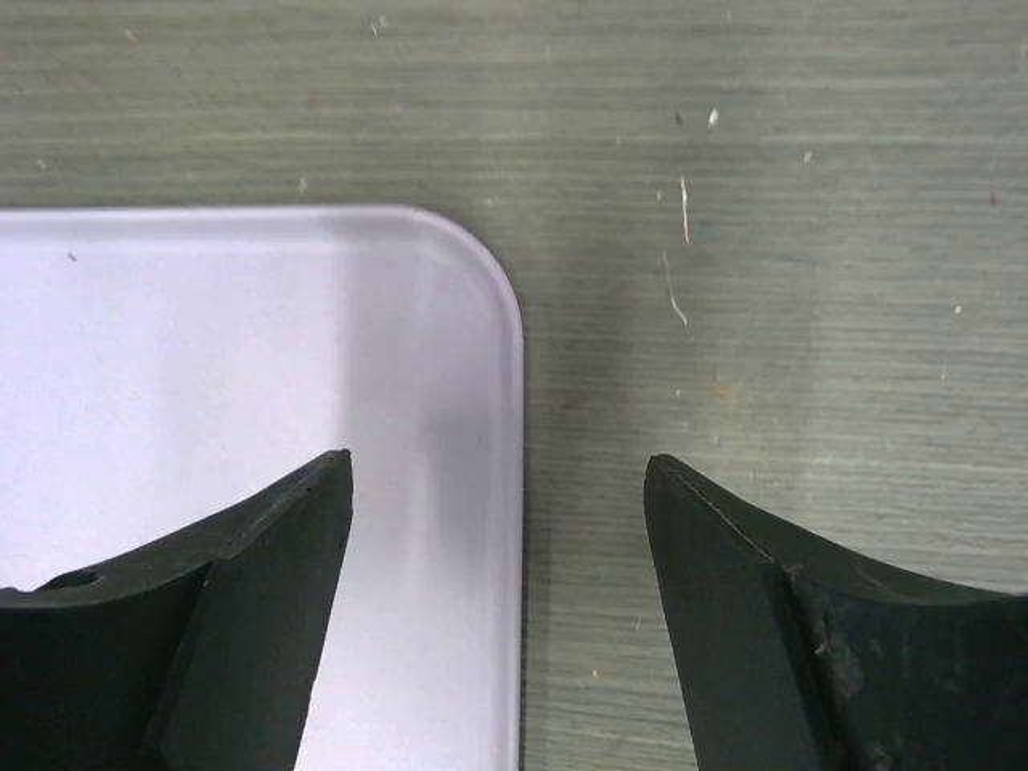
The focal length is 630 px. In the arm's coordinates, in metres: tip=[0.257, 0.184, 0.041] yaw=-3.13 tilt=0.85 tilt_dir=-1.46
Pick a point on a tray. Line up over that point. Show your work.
Tray: pixel (190, 352)
Going straight down, the gripper lands at: (508, 453)
Error right in the image ≈ -0.093 m
Error up in the image ≈ 0.028 m
Image right, in the arm's axes = (cos(yaw), sin(yaw)) = (cos(-3.13), sin(-3.13)) = (-1.000, -0.012)
Image up, in the arm's axes = (-sin(yaw), cos(yaw)) = (0.012, -1.000)
Move = error right × image right + error up × image up = -0.093 × (-1.000, -0.012) + 0.028 × (0.012, -1.000) = (0.093, -0.027) m
Goal = tip + move = (0.257, 0.184) + (0.093, -0.027) = (0.350, 0.157) m
Distance to move = √(0.093² + (-0.027)²) = 0.097 m
Lined up to begin with (within 0.02 m)? 0.097 ≥ 0.02, so no
